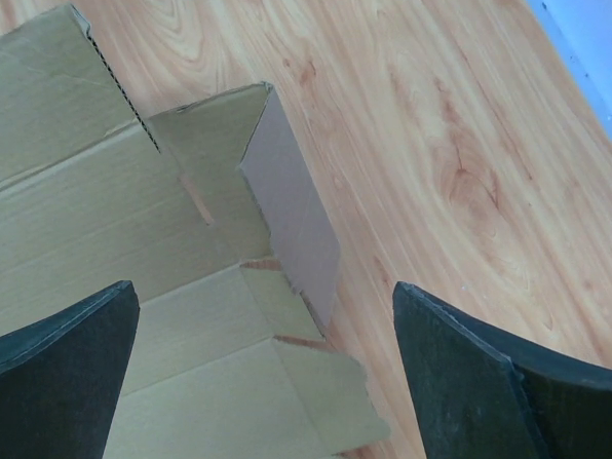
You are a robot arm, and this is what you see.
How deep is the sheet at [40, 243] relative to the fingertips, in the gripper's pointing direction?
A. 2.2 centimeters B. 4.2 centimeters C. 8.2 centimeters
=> B.
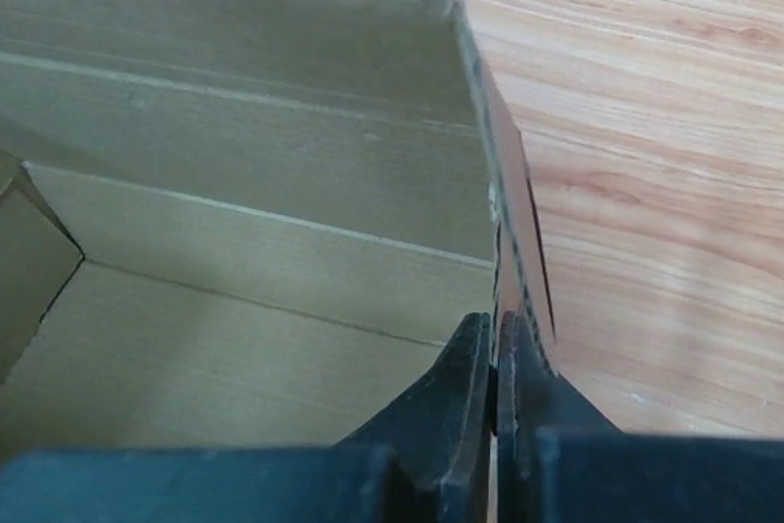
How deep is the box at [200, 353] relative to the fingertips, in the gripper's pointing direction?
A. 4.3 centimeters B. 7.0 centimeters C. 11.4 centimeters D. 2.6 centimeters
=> A.
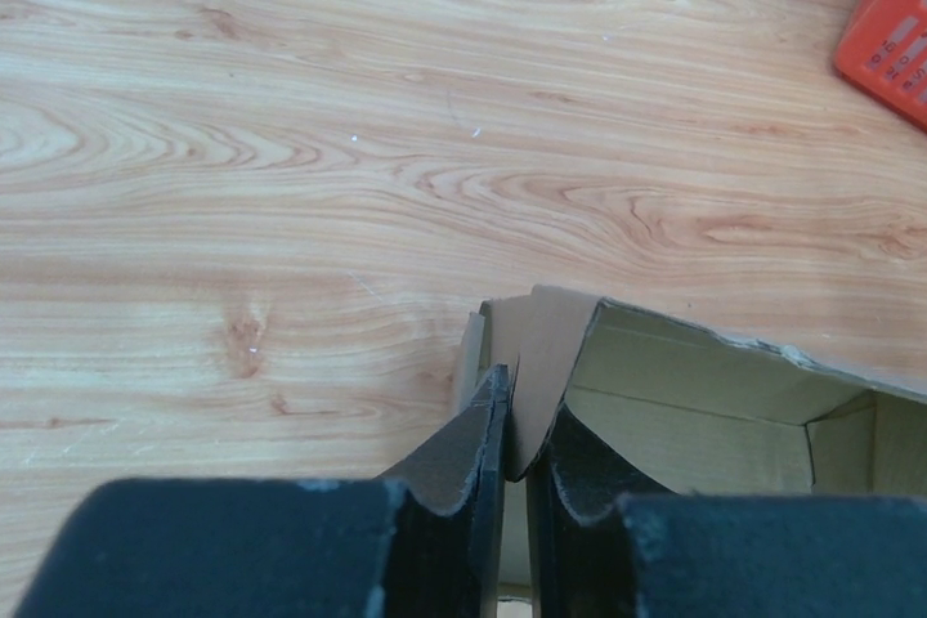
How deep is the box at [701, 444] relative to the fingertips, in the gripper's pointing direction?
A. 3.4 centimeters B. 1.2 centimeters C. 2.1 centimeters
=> A.
